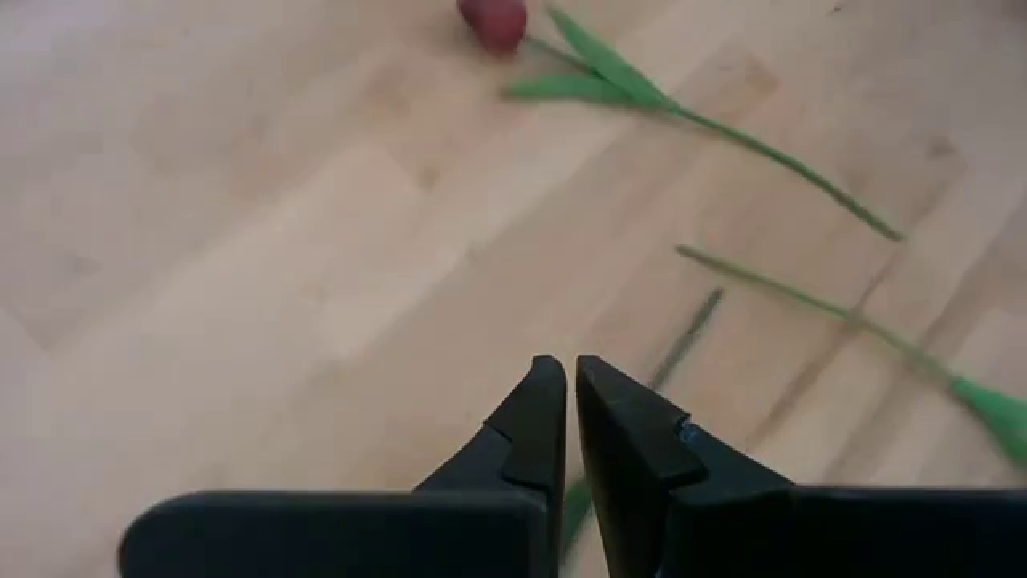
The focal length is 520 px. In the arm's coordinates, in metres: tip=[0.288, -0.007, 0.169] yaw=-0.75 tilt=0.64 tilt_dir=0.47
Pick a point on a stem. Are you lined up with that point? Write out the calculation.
Stem: pixel (928, 362)
Where the gripper would land if lowered vertically: (457, 410)
Offset right in the picture ~ 0.318 m
Offset up in the picture ~ 0.031 m
Picture right, in the arm's axes = (cos(yaw), sin(yaw)) = (cos(-0.75), sin(-0.75)) = (0.732, -0.682)
Picture up, in the arm's axes = (-sin(yaw), cos(yaw)) = (0.682, 0.732)
Move = offset right * picture right + offset up * picture up = 0.318 * (0.732, -0.682) + 0.031 * (0.682, 0.732) = (0.254, -0.194) m
Target = tip + move = (0.288, -0.007) + (0.254, -0.194) = (0.542, -0.201) m
Length of the move = sqrt(0.254**2 + (-0.194)**2) = 0.320 m
Lined up (within 0.02 m)? 0.320 >= 0.02, so no
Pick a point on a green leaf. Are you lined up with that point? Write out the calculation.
Green leaf: pixel (1000, 410)
Where the gripper would land if lowered vertically: (457, 410)
Offset right in the picture ~ 0.368 m
Offset up in the picture ~ 0.000 m
Picture right, in the arm's axes = (cos(yaw), sin(yaw)) = (cos(-0.75), sin(-0.75)) = (0.732, -0.682)
Picture up, in the arm's axes = (-sin(yaw), cos(yaw)) = (0.682, 0.732)
Move = offset right * picture right + offset up * picture up = 0.368 * (0.732, -0.682) + 0.000 * (0.682, 0.732) = (0.269, -0.251) m
Target = tip + move = (0.288, -0.007) + (0.269, -0.251) = (0.557, -0.258) m
Length of the move = sqrt(0.269**2 + (-0.251)**2) = 0.368 m
Lined up (within 0.02 m)? 0.368 >= 0.02, so no
